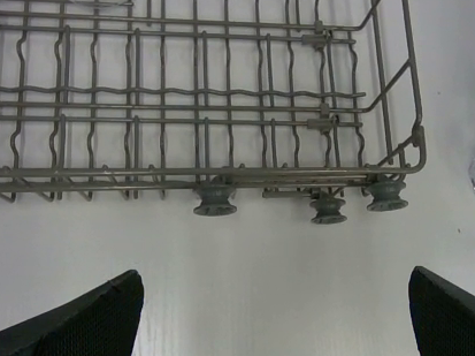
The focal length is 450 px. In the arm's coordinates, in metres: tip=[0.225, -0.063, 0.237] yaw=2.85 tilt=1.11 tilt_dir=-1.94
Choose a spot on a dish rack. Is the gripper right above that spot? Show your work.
Dish rack: at (268, 111)
Going straight down, the gripper lands at: (229, 306)
Error right in the image: about 0.031 m
Error up in the image: about 0.172 m
Image right, in the arm's axes = (cos(yaw), sin(yaw)) = (cos(2.85), sin(2.85)) = (-0.958, 0.287)
Image up, in the arm's axes = (-sin(yaw), cos(yaw)) = (-0.287, -0.958)
Move = error right * image right + error up * image up = 0.031 * (-0.958, 0.287) + 0.172 * (-0.287, -0.958) = (-0.079, -0.156) m
Goal = tip + move = (0.225, -0.063) + (-0.079, -0.156) = (0.146, -0.219) m
Length of the move = sqrt((-0.079)^2 + (-0.156)^2) = 0.175 m
Lined up (within 0.02 m)? 0.175 >= 0.02, so no
